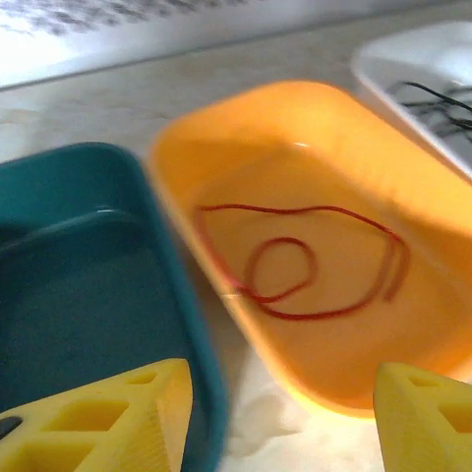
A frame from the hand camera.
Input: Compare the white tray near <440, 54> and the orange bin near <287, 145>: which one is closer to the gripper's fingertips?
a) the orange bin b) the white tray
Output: a)
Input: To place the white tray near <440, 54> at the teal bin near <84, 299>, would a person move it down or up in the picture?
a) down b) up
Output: a)
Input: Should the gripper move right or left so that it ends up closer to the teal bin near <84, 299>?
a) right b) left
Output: b)
